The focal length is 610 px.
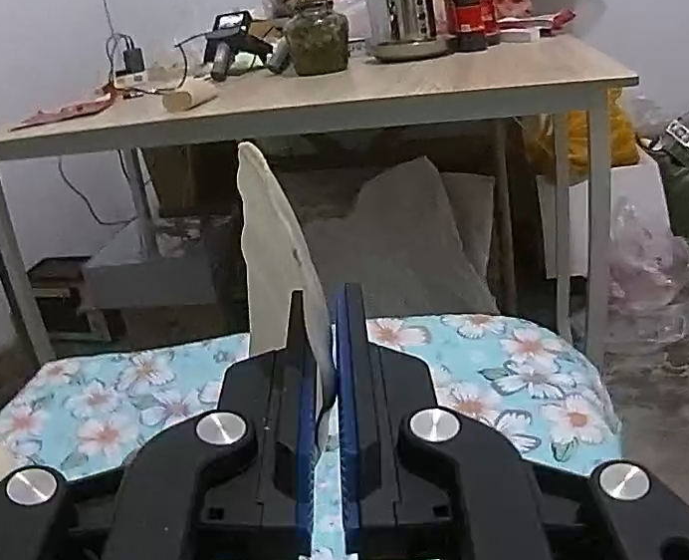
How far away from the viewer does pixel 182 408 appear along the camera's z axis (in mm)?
584

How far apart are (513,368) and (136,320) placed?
0.925 metres

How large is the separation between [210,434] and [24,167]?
2062 millimetres

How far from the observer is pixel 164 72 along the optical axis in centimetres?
141.2

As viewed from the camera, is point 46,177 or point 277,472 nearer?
point 277,472

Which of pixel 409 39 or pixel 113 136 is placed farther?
pixel 409 39

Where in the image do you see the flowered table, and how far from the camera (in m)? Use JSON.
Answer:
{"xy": [548, 379], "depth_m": 0.548}

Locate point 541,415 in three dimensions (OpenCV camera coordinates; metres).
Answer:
(0.166, 0.120, 0.499)

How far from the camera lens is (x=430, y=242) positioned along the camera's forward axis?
1446 millimetres

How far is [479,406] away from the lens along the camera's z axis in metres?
0.523

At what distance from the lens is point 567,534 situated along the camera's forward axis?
0.072m

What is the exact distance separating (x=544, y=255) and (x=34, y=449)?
141.8cm

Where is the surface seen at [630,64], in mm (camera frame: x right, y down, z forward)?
(1009, -706, 1872)

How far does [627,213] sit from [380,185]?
634 mm

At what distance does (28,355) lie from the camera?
170.2cm

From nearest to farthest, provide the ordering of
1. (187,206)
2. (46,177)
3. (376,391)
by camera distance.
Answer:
(376,391), (187,206), (46,177)

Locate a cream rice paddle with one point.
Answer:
[273, 229]

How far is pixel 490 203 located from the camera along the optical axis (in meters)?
1.426

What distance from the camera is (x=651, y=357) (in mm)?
1324

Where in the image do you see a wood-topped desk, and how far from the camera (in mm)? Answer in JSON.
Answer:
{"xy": [309, 99], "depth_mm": 884}
